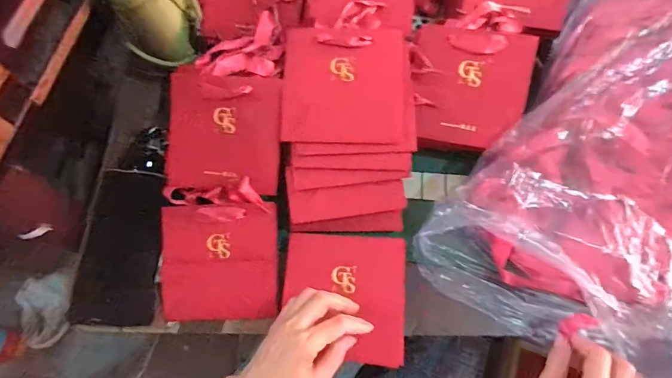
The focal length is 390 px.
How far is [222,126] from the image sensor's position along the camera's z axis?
18.57 inches

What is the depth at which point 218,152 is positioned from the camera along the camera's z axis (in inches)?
18.68

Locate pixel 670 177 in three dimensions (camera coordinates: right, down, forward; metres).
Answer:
(0.340, -0.012, 0.393)

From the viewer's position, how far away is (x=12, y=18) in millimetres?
384

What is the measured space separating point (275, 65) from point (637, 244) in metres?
0.436

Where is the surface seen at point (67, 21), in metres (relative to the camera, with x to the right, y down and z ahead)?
(-0.314, -0.196, 0.453)

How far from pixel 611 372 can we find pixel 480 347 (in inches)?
7.64

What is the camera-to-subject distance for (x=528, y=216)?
0.433m

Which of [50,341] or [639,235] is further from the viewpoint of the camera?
[50,341]

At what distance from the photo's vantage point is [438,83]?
0.485 m

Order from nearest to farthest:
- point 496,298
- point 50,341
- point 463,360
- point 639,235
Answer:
point 639,235 → point 496,298 → point 463,360 → point 50,341

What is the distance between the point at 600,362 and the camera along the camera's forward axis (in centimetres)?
36.1

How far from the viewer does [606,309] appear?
38.6 centimetres

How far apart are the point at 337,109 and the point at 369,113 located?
0.038 metres

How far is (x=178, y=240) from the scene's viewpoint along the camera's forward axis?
1.536ft

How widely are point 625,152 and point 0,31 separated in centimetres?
64.2

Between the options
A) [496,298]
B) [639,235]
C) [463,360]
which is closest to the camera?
[639,235]

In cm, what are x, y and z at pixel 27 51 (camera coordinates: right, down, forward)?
(-32.3, -14.4, 40.4)

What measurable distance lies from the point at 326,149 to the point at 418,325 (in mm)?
233

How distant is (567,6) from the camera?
528mm

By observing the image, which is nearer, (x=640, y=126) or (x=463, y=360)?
(x=640, y=126)

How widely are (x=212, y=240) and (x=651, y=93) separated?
51.1 cm

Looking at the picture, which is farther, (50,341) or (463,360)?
(50,341)
